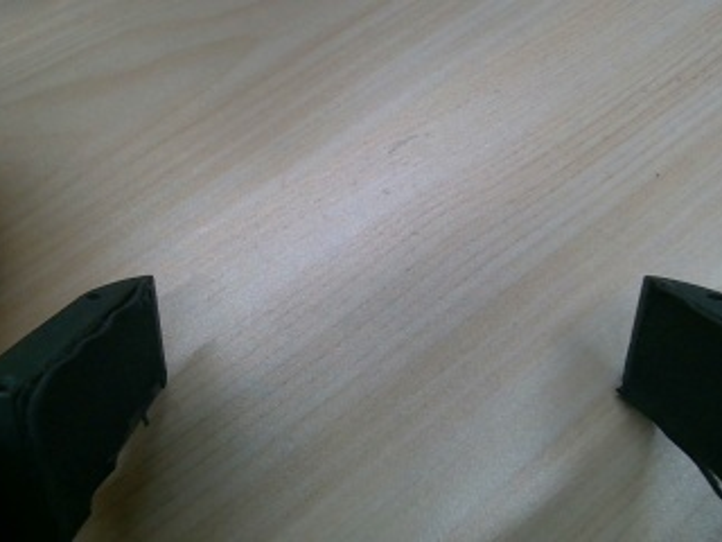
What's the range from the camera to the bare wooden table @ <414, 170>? 12.4 cm
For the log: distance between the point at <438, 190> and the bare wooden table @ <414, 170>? 0.8 cm
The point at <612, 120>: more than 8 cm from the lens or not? yes
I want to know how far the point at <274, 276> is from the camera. 11.1 cm
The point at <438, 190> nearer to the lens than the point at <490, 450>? no
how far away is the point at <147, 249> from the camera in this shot 11.5 cm
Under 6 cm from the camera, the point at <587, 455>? no
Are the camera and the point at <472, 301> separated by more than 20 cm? no
